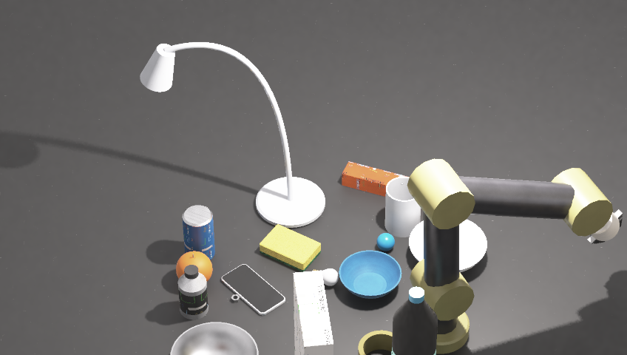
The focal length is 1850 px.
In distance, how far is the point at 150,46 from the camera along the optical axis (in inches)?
181.37

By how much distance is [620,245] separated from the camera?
409.4cm

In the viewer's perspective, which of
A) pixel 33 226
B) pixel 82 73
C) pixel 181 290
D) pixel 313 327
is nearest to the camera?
pixel 313 327

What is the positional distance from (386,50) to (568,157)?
1.868ft

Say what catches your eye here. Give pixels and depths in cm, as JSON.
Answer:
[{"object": "mug", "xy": [401, 208], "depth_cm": 405.7}, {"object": "bottle", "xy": [415, 326], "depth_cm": 358.7}]

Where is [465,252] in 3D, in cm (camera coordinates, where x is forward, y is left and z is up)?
(407.5, -33.4, -16.5)

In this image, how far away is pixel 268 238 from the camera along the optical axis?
13.372ft

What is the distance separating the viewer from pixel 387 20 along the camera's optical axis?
4679mm

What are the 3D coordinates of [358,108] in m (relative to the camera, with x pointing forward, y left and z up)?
(4.434, -0.107, 0.165)

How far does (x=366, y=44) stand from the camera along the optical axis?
15.127ft

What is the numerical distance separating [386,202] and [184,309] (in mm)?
513

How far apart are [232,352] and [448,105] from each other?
931mm

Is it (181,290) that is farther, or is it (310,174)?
(310,174)

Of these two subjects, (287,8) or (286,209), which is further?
(287,8)

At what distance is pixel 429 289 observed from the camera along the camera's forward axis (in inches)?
148.56

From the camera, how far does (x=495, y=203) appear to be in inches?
142.99

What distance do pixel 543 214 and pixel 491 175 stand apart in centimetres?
58.0

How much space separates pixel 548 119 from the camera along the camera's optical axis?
173.28 inches
